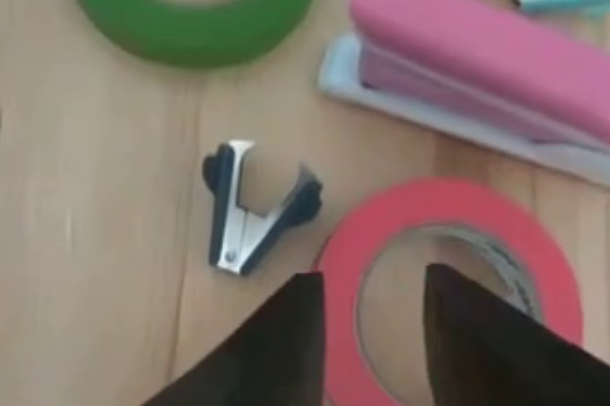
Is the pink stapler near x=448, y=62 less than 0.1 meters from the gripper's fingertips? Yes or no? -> no
